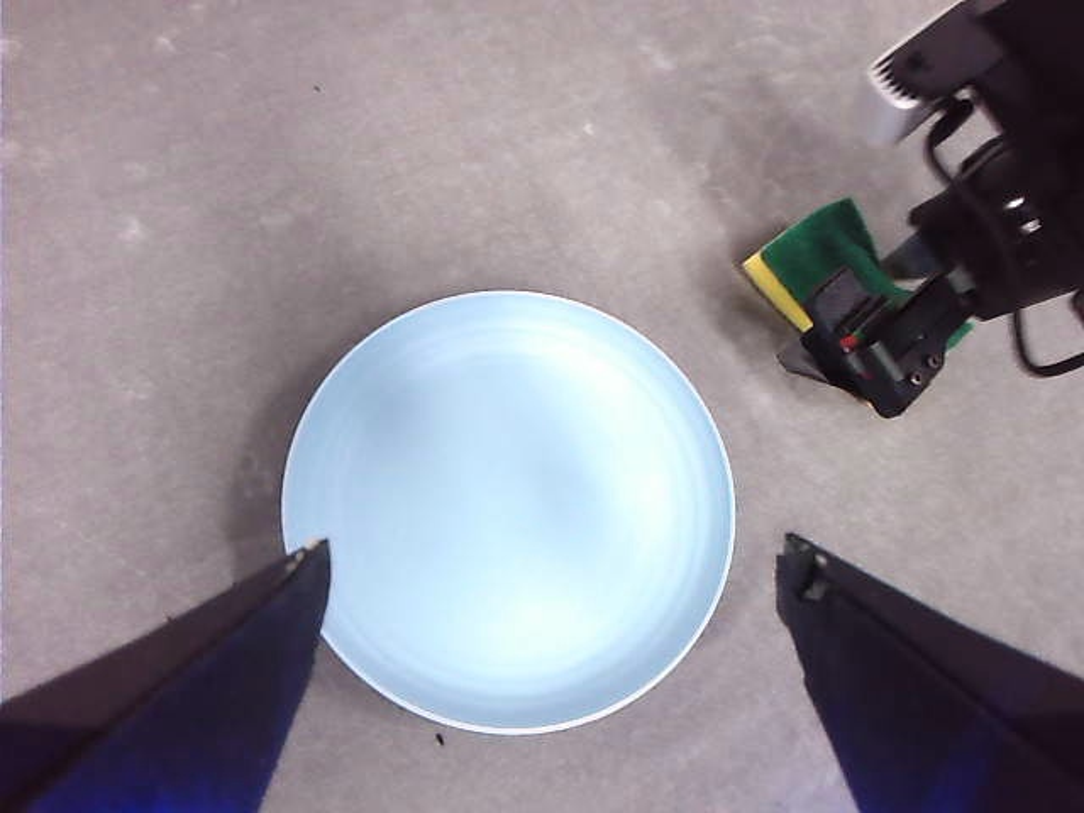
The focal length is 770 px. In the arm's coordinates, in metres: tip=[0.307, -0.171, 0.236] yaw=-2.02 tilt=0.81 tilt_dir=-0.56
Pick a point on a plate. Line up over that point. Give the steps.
Plate: at (554, 546)
Spot straight below the gripper: (497, 690)
Error right in the image ≈ 0.025 m
Error up in the image ≈ 0.064 m
Image right, in the arm's axes = (cos(yaw), sin(yaw)) = (cos(-2.02), sin(-2.02)) = (-0.434, -0.901)
Image up, in the arm's axes = (-sin(yaw), cos(yaw)) = (0.901, -0.434)
Move = error right × image right + error up × image up = 0.025 × (-0.434, -0.901) + 0.064 × (0.901, -0.434) = (0.047, -0.050) m
New position = tip + move = (0.307, -0.171) + (0.047, -0.050) = (0.354, -0.221) m
Distance to move = √(0.047² + (-0.050)²) = 0.069 m
Lined up before moving (within 0.02 m)? 0.069 ≥ 0.02, so no
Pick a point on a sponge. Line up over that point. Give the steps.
Sponge: at (825, 254)
Spot straight below the gripper: (497, 690)
Error right in the image ≈ 0.165 m
Error up in the image ≈ 0.214 m
Image right, in the arm's axes = (cos(yaw), sin(yaw)) = (cos(-2.02), sin(-2.02)) = (-0.434, -0.901)
Image up, in the arm's axes = (-sin(yaw), cos(yaw)) = (0.901, -0.434)
Move = error right × image right + error up × image up = 0.165 × (-0.434, -0.901) + 0.214 × (0.901, -0.434) = (0.121, -0.242) m
New position = tip + move = (0.307, -0.171) + (0.121, -0.242) = (0.428, -0.413) m
Distance to move = √(0.121² + (-0.242)²) = 0.271 m
Lined up before moving (within 0.02 m)? 0.271 ≥ 0.02, so no
